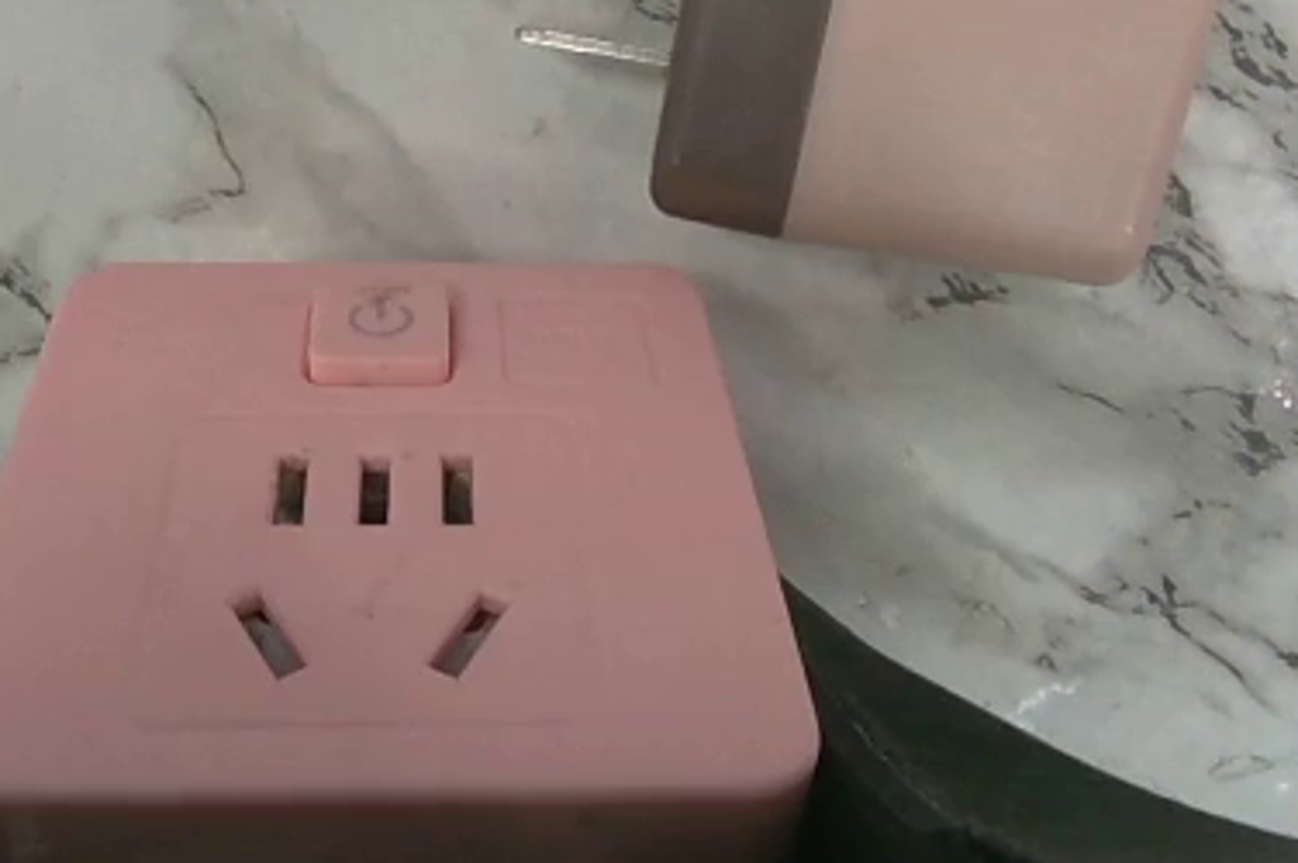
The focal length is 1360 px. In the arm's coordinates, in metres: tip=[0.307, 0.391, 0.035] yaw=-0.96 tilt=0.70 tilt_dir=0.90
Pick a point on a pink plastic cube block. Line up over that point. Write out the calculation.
Pink plastic cube block: pixel (364, 743)
Where the gripper would land: (458, 520)
Gap right in the picture: about 0.015 m (measured parallel to the ground, though from here the point appears left of the landing spot)
Gap up in the picture: about 0.011 m (measured parallel to the ground, though from here the point appears below the landing spot)
Picture right, in the arm's axes = (cos(yaw), sin(yaw)) = (cos(-0.96), sin(-0.96)) = (0.574, -0.819)
Picture up, in the arm's axes = (-sin(yaw), cos(yaw)) = (0.819, 0.574)
Move = gap right * picture right + gap up * picture up = 0.015 * (0.574, -0.819) + 0.011 * (0.819, 0.574) = (0.018, -0.006) m
Goal = tip + move = (0.307, 0.391) + (0.018, -0.006) = (0.325, 0.385) m
Length of the move = sqrt(0.018^2 + (-0.006)^2) = 0.019 m
Lined up already (within 0.02 m)? 0.019 < 0.02, so yes
